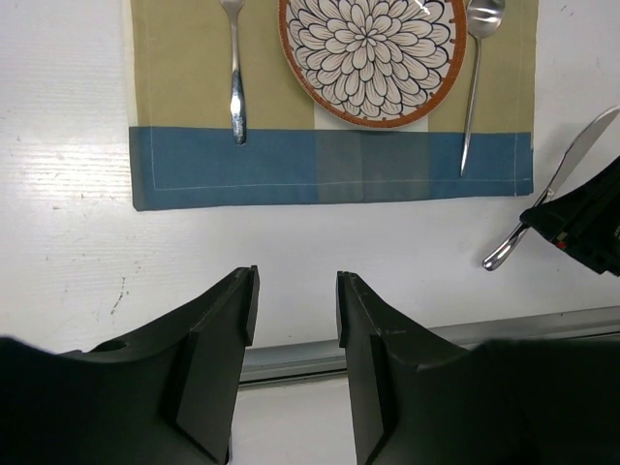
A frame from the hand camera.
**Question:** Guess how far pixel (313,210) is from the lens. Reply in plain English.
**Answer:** From where the picture was taken, pixel (313,210) is about 16.5 inches away.

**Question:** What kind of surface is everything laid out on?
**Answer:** Things are laid out on a white tabletop.

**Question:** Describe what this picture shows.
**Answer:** A view from above shows a patterned plate, a fork and a spoon on a cloth mat, with a knife held by a black gripper at the right and more black gripper fingers at the bottom.

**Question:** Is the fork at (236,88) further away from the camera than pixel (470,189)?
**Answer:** nope

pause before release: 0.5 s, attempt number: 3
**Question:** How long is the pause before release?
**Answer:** 0.5 s

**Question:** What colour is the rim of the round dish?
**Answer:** Brownish orange

